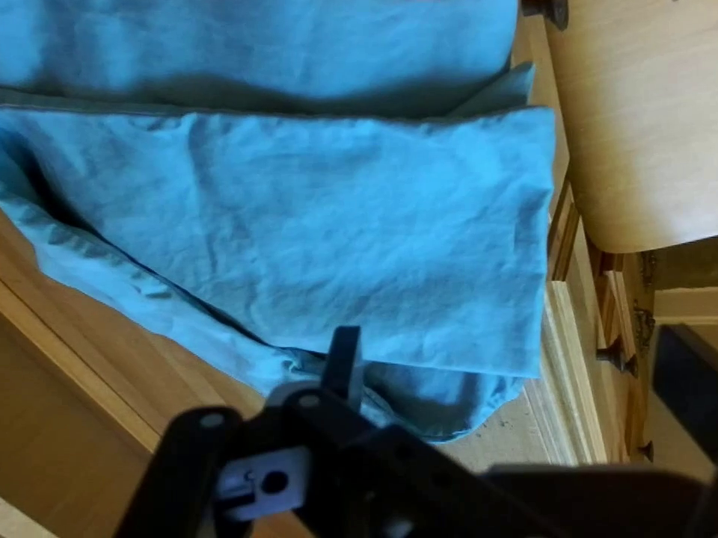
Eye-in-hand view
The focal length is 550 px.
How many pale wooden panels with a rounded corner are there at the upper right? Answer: There is one pale wooden panel with a rounded corner.
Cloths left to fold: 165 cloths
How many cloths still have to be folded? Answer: There are 165 cloths left to fold.
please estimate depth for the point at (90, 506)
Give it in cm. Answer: 58.9 centimeters.
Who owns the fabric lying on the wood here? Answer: Can't tell from the photo.
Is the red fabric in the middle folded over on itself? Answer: It's folded, but it's blue, not red.
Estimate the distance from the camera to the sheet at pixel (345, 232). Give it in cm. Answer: 26.8 centimeters.
